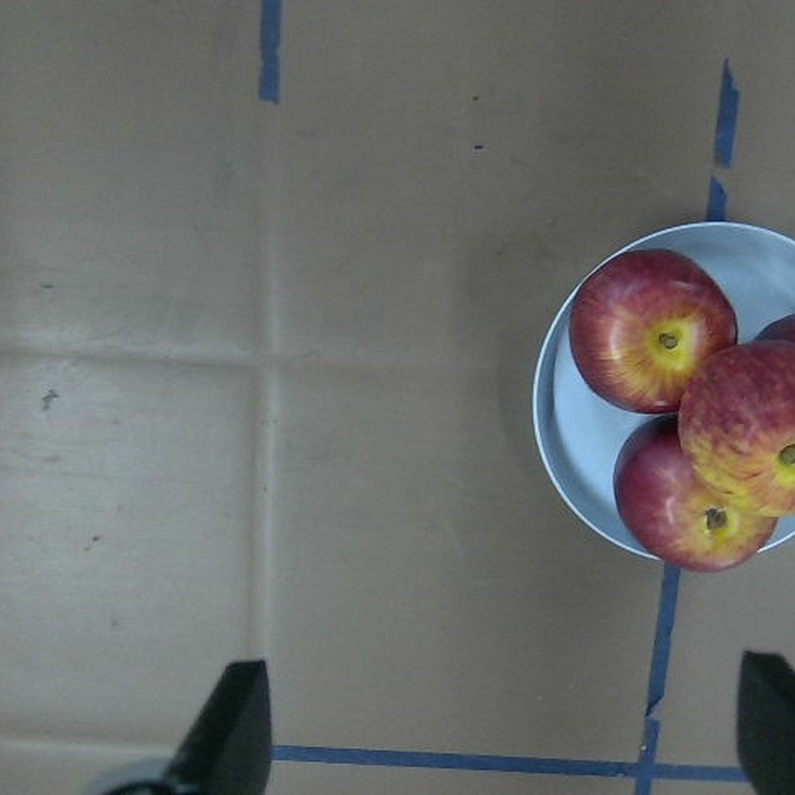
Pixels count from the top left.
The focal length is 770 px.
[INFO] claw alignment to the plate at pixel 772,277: Right by 16cm, up by 9cm
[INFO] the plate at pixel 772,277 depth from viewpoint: 40cm
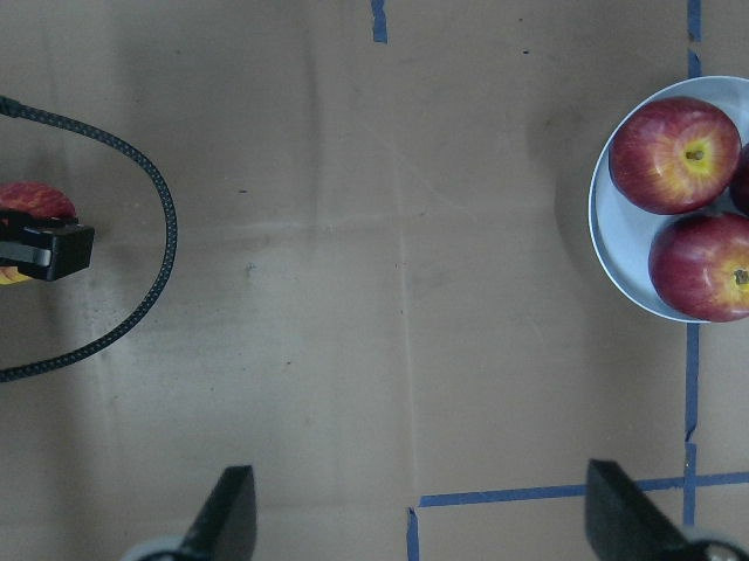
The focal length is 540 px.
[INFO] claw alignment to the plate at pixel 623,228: Right by 18cm, up by 7cm
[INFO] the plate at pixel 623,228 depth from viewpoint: 42cm
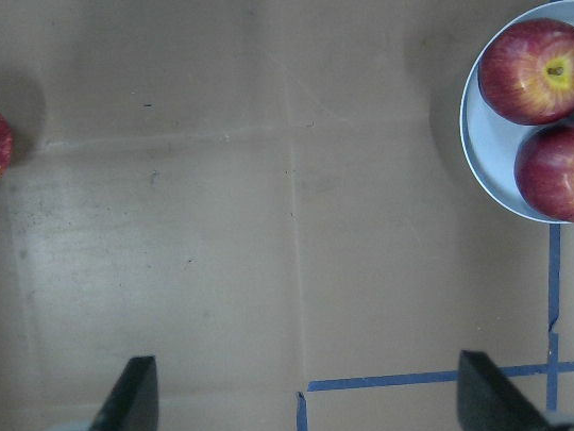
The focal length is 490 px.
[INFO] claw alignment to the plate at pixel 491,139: Right by 18cm, up by 7cm
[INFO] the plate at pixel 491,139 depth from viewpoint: 42cm
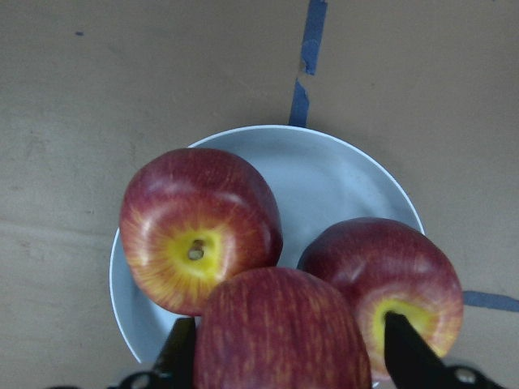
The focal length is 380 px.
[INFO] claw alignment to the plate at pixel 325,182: Right by 2cm, up by 6cm
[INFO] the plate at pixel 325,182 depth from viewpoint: 22cm
